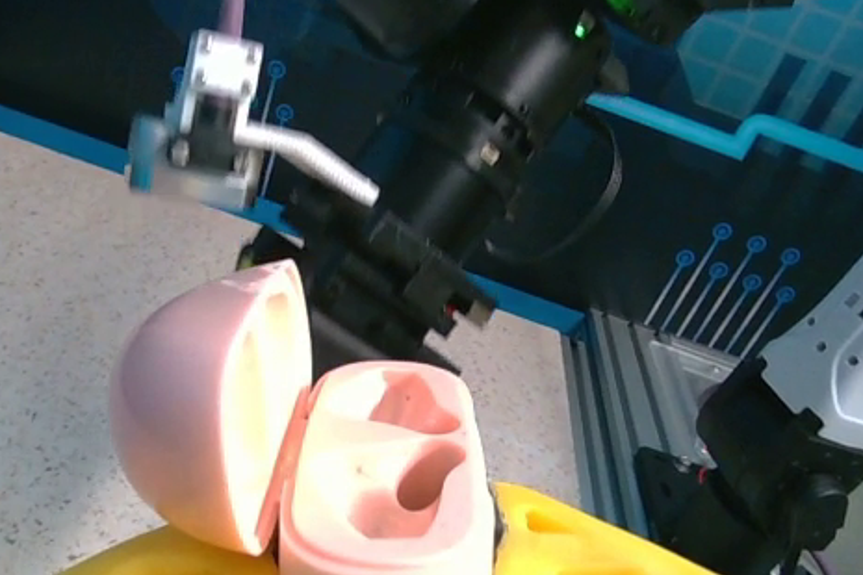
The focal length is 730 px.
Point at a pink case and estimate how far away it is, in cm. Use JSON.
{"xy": [366, 462], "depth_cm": 7.4}
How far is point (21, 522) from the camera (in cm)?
36.8
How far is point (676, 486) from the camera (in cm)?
53.9
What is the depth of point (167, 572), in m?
0.069
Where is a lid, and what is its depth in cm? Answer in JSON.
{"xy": [214, 373], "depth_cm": 6.4}
